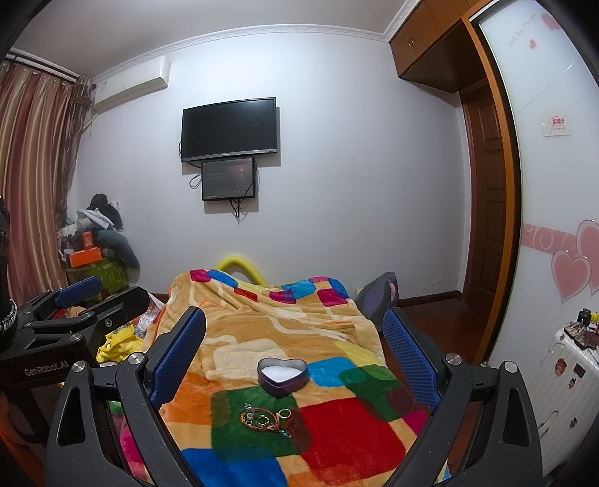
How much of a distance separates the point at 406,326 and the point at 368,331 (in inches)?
26.42

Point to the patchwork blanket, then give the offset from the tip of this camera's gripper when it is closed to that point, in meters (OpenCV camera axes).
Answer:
[348, 438], offset (0.084, 0.248, 0.120)

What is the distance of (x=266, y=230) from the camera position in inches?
66.05

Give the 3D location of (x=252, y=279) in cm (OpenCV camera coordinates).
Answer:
(-29.4, 23.3, 170.2)

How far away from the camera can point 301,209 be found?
1.656m

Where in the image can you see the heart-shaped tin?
[283,375]

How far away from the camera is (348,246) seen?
1720 mm

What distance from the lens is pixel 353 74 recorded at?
1.450 meters

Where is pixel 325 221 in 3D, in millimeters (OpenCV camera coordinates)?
(246, -191, 1678)

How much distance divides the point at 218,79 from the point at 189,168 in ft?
2.571

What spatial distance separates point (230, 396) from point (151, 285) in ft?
5.791

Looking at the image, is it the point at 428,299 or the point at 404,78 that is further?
the point at 428,299

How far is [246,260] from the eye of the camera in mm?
1715

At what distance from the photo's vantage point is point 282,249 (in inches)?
67.26

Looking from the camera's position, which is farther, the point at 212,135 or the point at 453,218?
the point at 453,218

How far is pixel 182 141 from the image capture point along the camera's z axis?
145.0 centimetres

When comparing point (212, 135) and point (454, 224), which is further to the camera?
point (454, 224)

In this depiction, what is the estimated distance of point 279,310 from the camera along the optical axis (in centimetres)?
88.7

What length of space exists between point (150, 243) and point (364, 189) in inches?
69.47
